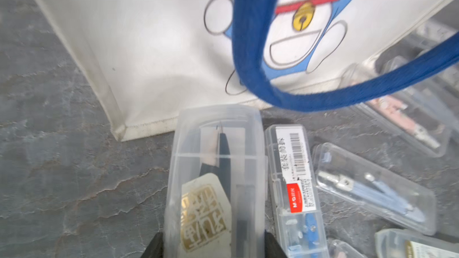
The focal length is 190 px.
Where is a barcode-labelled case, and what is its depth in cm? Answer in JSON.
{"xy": [295, 199], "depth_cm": 17.6}
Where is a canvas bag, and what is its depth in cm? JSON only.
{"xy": [146, 24], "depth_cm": 10.2}
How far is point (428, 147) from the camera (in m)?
0.232
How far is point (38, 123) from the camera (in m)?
0.165
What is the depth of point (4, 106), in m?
0.163
